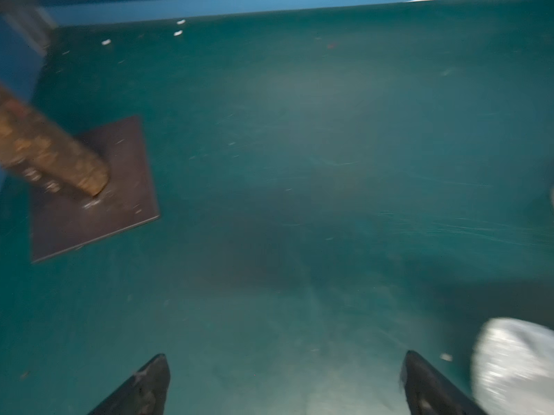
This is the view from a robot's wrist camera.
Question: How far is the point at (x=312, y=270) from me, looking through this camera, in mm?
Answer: about 235 mm

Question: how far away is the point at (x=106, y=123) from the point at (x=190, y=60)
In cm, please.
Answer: about 13.7 cm

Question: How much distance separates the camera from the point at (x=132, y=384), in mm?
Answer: about 75 mm

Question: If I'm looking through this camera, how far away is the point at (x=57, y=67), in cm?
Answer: about 34.7 cm

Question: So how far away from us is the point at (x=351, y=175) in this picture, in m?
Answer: about 0.262 m

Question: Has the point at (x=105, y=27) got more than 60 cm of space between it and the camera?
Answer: nope

